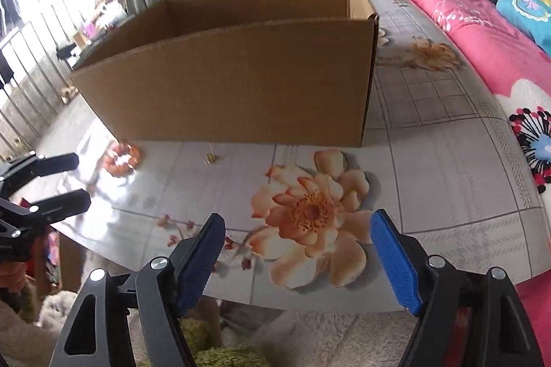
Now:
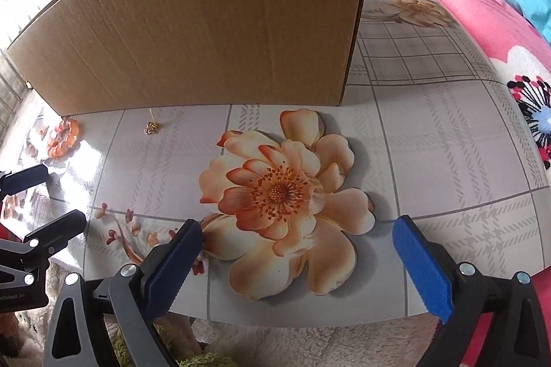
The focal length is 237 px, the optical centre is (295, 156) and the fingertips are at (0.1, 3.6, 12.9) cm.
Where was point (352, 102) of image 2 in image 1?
[370, 143]
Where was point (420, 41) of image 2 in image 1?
[430, 85]
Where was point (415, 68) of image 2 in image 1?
[424, 110]
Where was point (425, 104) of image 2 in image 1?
[430, 142]
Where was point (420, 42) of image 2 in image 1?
[431, 86]
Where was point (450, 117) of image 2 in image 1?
[450, 152]
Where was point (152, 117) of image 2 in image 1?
[211, 151]
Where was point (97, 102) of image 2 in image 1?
[158, 133]
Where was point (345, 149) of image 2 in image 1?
[362, 181]
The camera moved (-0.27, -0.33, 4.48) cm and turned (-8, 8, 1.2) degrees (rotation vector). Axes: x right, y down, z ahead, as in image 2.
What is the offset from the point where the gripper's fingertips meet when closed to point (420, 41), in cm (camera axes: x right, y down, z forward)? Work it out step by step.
Same point in image 1: (430, 85)
Lens distortion: large, but it mostly cancels out here
Without the rotation = (430, 85) rotated by (8, -8, -1.2) degrees = (393, 51)
Disparity in x = 393 - 420 = -27 px
Pixels from centre = 393 - 295 = 98 px
Depth = (focal length × move right - pixels from centre × move ahead) / disparity = (237 × (-0.27) - 98 × 4.48) / (-27) = (-63.99 - 439.04) / (-27) = -503.03 / (-27) = 18.6 cm
Right of the camera ≈ 12.1 cm
Down from the camera ≈ -11.1 cm
Offset = (right, down, depth) - fingertips = (12.1, -11.1, 18.6) - (0.1, 3.6, 12.9) = (12.0, -14.7, 5.7) cm
Between the fingers? no
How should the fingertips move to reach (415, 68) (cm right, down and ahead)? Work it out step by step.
Same point in image 1: (424, 110)
Lens distortion: large, but it mostly cancels out here
Without the rotation = (424, 110) rotated by (8, -8, -1.2) degrees = (386, 76)
Disparity in x = 386 - 415 = -29 px
Pixels from centre = 386 - 295 = 91 px
Depth = (focal length × move right - pixels from centre × move ahead) / disparity = (237 × (-0.27) - 91 × 4.48) / (-29) = (-63.99 - 407.68) / (-29) = -471.67 / (-29) = 16.3 cm
Right of the camera ≈ 9.6 cm
Down from the camera ≈ -7.1 cm
Offset = (right, down, depth) - fingertips = (9.6, -7.1, 16.3) - (0.1, 3.6, 12.9) = (9.5, -10.7, 3.4) cm
Between the fingers? no
